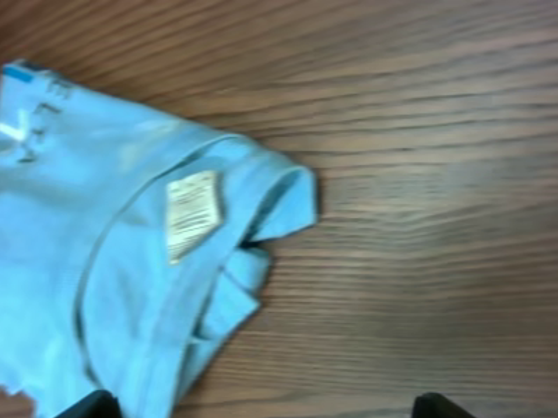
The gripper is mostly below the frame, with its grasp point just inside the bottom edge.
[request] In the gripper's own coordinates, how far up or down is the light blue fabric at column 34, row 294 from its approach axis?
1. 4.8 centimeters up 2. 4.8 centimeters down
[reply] 2.
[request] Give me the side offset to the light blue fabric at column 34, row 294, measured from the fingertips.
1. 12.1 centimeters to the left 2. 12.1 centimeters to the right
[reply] 1.
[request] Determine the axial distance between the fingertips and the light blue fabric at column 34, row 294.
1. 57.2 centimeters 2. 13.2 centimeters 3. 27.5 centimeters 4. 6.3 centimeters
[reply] 2.
